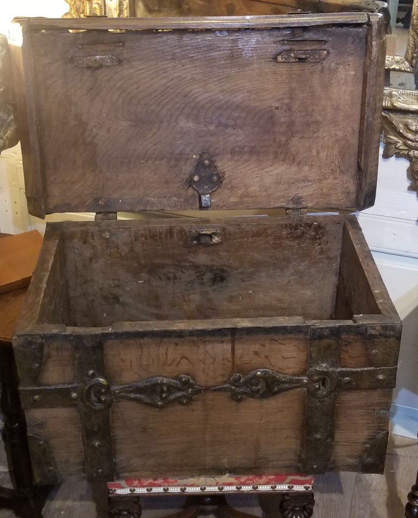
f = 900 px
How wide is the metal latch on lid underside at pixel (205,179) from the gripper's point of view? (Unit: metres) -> 0.06 m
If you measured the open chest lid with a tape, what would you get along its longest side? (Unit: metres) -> 0.63 m
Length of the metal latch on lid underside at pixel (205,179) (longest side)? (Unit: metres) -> 0.10 m
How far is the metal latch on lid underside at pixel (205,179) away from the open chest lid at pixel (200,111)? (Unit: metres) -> 0.12 m
